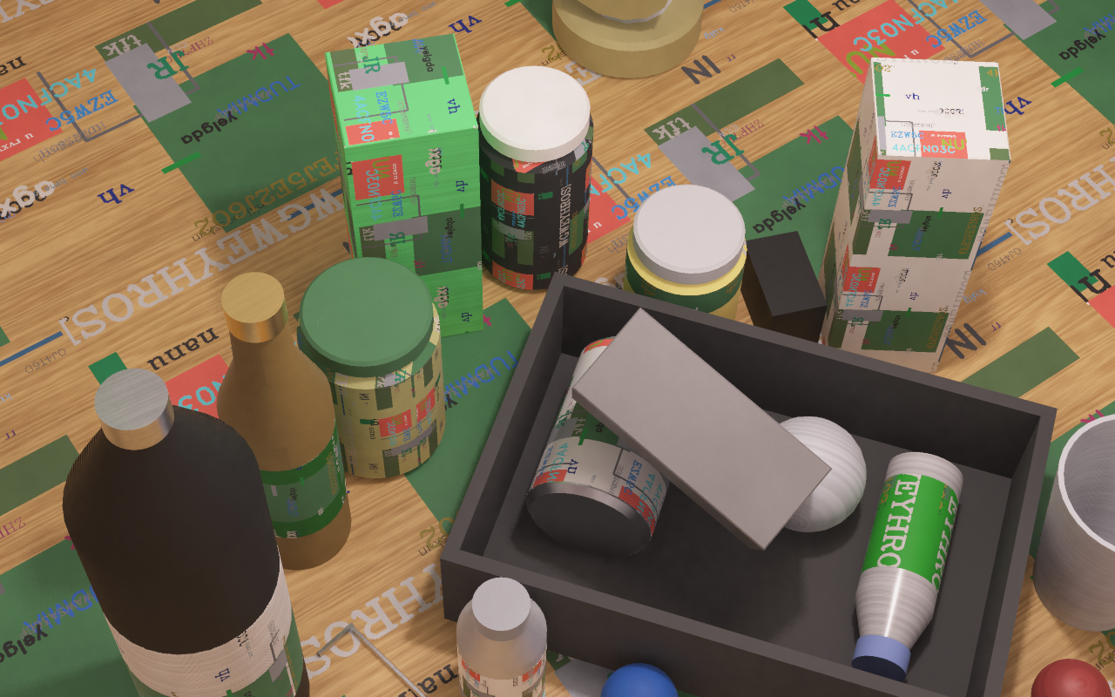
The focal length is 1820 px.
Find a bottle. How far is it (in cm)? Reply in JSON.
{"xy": [182, 549], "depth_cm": 78.3}
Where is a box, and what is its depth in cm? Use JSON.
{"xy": [412, 167], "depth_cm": 99.6}
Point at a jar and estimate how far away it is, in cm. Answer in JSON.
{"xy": [377, 362], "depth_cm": 98.1}
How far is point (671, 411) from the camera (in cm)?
94.4
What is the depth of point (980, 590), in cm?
104.7
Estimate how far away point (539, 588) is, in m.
0.963
